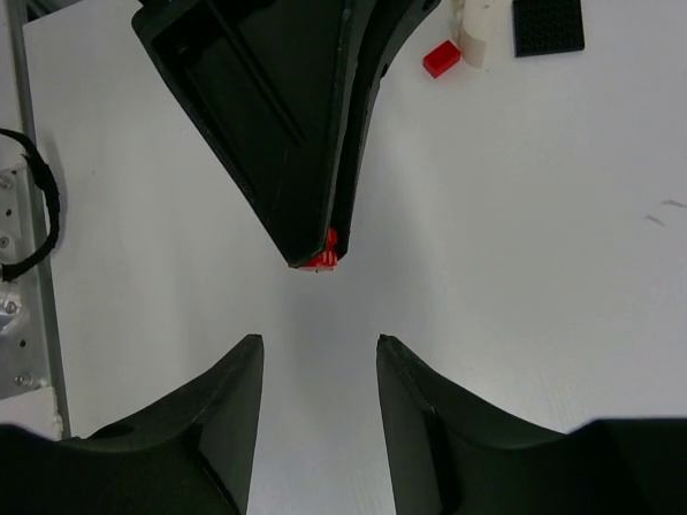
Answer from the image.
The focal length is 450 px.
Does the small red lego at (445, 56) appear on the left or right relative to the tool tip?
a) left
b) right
b
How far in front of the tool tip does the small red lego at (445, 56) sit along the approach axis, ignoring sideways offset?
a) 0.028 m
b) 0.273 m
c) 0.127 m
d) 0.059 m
b
